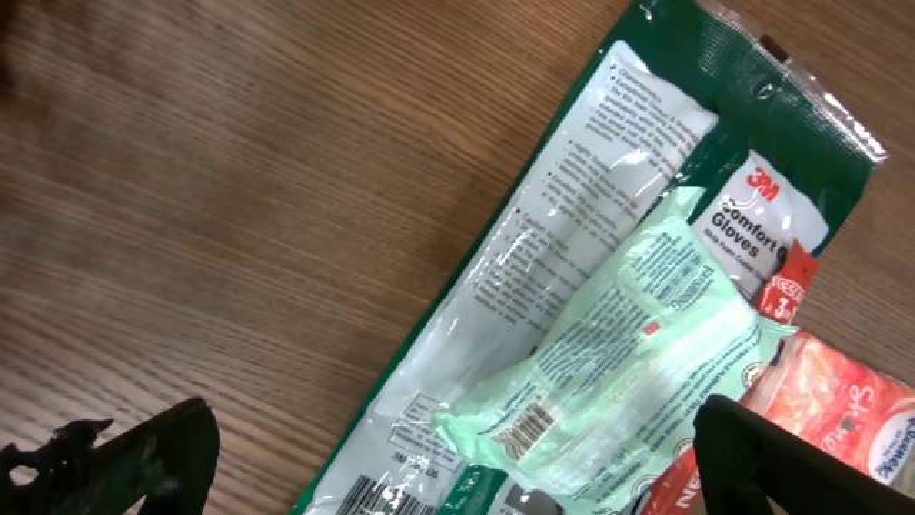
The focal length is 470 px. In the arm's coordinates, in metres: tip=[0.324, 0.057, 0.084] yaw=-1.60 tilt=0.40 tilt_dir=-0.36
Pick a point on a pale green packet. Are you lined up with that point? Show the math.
Pale green packet: at (576, 421)
Going straight down, the gripper lands at: (424, 325)
Gap right in the image: about 0.052 m
Gap up in the image: about -0.027 m
Image right, in the arm's axes = (cos(yaw), sin(yaw)) = (cos(-1.60), sin(-1.60)) = (-0.029, -1.000)
Image up, in the arm's axes = (-sin(yaw), cos(yaw)) = (1.000, -0.029)
Move = gap right * image right + gap up * image up = 0.052 * (-0.029, -1.000) + (-0.027) * (1.000, -0.029) = (-0.029, -0.051) m
Target = tip + move = (0.324, 0.057) + (-0.029, -0.051) = (0.295, 0.006) m
Distance to move = sqrt((-0.029)^2 + (-0.051)^2) = 0.059 m
Lined up (within 0.02 m)? 0.059 >= 0.02, so no
